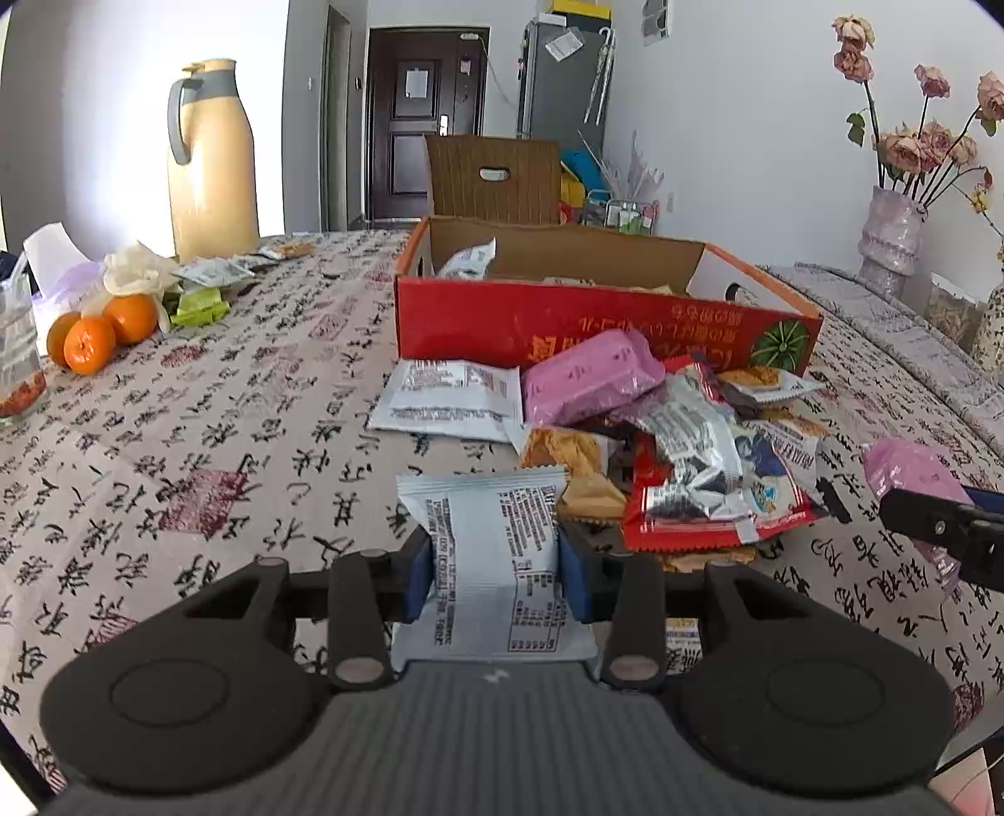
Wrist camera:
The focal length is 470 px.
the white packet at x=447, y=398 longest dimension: 8.2cm
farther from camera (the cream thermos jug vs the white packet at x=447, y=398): The cream thermos jug
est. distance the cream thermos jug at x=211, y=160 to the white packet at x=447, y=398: 53.2cm
